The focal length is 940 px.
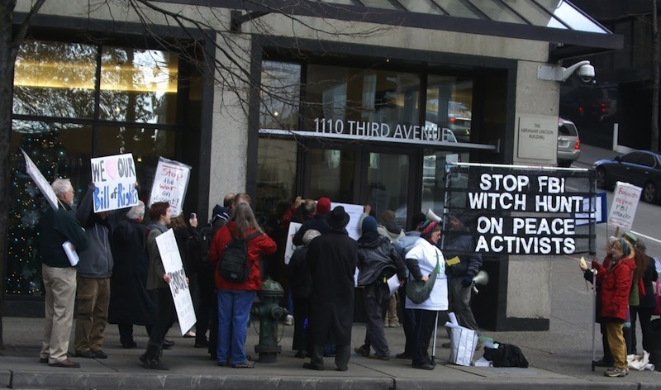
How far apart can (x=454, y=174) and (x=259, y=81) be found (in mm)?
3153

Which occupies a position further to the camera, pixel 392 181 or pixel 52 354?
pixel 392 181

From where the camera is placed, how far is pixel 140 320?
11.0 meters

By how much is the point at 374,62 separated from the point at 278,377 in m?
6.52

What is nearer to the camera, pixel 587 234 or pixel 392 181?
pixel 587 234

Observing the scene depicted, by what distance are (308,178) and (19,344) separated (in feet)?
18.1

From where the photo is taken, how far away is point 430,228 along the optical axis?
11.9 metres

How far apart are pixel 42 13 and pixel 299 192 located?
464 cm

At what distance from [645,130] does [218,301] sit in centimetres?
3289

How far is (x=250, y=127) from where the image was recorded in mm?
13602

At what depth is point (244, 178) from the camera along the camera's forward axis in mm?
13648

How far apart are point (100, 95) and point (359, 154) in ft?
13.6

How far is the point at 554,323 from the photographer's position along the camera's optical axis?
15.8 metres

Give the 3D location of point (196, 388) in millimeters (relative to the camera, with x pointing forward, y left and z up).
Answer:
(9602, 1364, -1969)

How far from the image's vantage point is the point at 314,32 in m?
13.9

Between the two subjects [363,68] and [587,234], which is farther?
[363,68]

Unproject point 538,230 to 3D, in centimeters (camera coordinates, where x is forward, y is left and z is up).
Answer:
(1230, -270, -46)

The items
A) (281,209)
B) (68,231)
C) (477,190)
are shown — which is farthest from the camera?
(281,209)

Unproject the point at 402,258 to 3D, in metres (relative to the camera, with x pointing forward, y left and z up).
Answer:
(11.55, -0.88, -0.77)

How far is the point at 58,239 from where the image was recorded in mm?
9586

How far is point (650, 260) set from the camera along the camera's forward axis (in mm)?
12016

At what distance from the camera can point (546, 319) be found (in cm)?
1496

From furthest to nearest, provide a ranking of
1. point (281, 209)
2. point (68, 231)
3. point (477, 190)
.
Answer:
point (281, 209), point (477, 190), point (68, 231)
